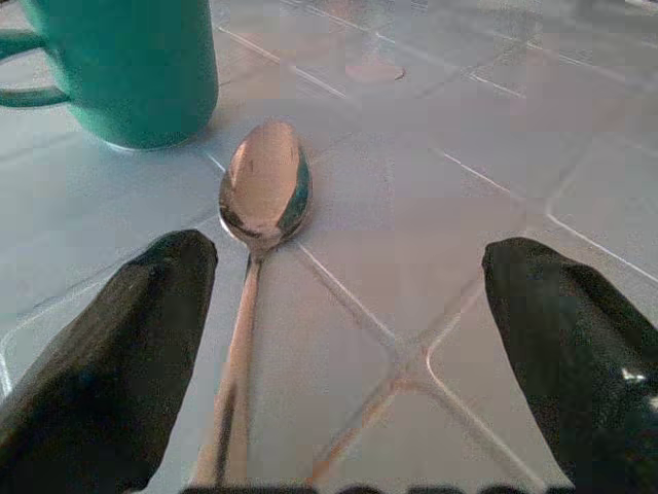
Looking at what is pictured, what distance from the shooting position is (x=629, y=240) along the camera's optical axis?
0.183 metres

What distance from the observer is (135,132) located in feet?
0.634

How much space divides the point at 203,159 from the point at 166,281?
0.158 metres

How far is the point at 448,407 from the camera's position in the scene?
125mm

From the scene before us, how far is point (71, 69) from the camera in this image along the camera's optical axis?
17.5 cm

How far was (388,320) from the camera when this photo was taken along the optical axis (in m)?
0.148

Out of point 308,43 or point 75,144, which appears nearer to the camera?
point 75,144

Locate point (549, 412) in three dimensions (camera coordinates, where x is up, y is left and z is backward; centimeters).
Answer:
(-3.0, -3.9, -7.2)

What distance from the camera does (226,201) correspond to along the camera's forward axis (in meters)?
0.178

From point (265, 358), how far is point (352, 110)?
7.22 inches

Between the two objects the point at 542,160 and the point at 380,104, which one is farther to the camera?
the point at 380,104

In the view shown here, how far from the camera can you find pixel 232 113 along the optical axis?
25.5 centimetres

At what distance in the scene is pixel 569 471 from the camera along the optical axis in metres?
0.068

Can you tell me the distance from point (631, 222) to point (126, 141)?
0.795 ft

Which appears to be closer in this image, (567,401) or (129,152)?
(567,401)

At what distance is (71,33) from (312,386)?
163 mm

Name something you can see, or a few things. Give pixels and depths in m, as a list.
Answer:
- mug [124,62]: 0.170 m
- spoon [262,197]: 0.176 m

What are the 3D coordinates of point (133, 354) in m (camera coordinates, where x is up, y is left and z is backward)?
(-0.017, 0.029, -0.062)
